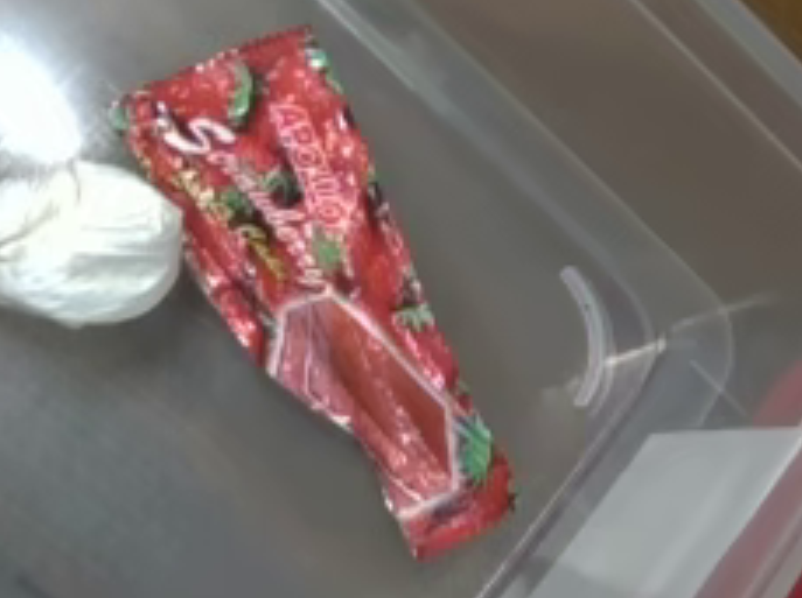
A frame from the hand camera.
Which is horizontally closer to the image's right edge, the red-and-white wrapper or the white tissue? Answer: the red-and-white wrapper
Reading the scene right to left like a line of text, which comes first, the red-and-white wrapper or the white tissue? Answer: the red-and-white wrapper
